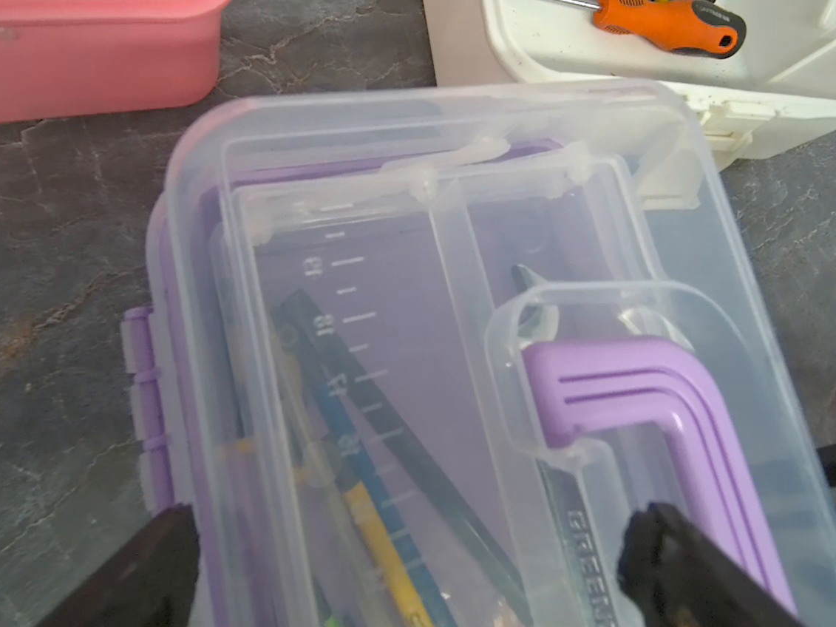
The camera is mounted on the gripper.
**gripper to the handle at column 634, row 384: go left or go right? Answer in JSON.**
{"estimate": "right"}

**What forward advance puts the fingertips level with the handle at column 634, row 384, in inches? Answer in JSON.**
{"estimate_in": 0.9}

